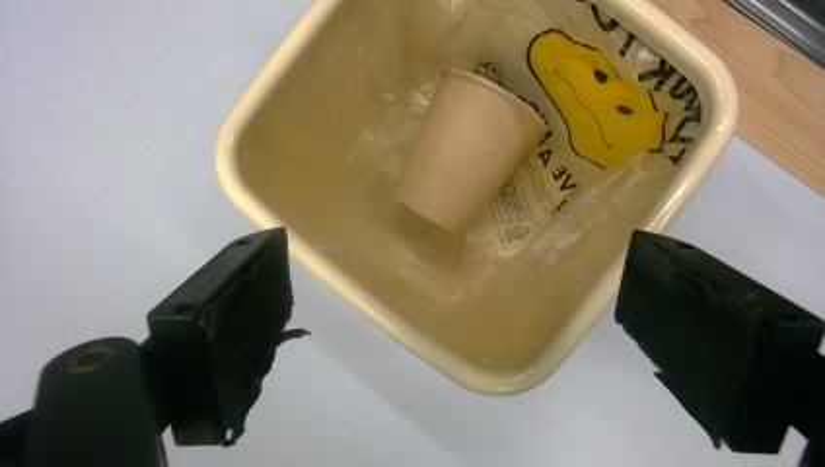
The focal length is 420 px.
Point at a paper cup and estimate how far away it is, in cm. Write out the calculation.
Position in the image: (483, 127)
Edges: (434, 222), (501, 88)
Size in the image = √((501 - 434)² + (222 - 88)²) = 150 px
True size ≈ 8.2 cm
Depth = focal length · true size / size in the image = 420 · 8.2 / 150 = 23.0 cm
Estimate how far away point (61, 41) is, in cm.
31.5
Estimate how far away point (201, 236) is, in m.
0.30
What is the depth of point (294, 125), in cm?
19.5
